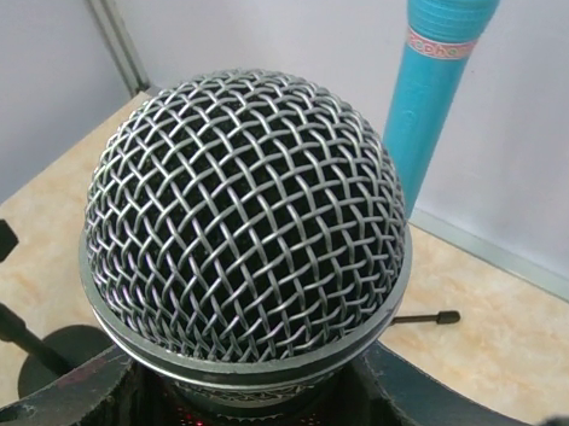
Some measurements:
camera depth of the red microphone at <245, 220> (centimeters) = 7
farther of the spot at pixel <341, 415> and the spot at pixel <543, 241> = spot at pixel <543, 241>
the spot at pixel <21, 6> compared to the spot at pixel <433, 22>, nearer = spot at pixel <433, 22>
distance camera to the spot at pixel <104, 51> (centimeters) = 81
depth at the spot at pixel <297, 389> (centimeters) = 9
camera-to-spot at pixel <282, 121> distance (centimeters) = 8
